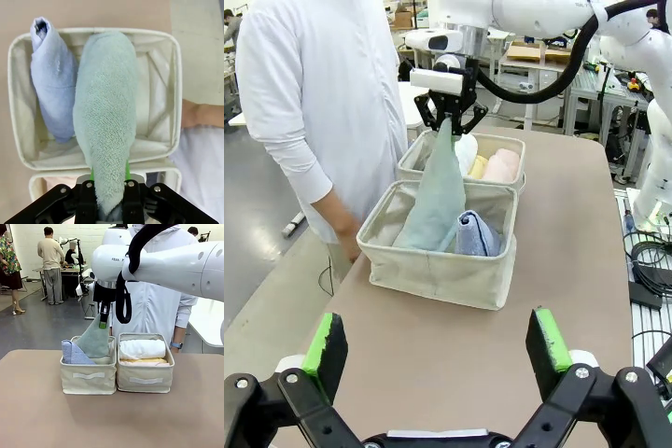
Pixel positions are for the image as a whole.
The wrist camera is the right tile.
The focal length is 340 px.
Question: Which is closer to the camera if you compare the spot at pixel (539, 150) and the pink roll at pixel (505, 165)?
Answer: pink roll at pixel (505, 165)

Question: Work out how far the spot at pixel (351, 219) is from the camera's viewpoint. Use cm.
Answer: 81.9

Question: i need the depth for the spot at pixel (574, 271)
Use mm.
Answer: 690

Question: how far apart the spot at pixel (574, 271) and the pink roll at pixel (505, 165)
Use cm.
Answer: 30.8

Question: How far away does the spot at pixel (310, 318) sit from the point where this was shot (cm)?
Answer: 161.0

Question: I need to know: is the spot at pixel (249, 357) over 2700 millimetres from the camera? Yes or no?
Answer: No.

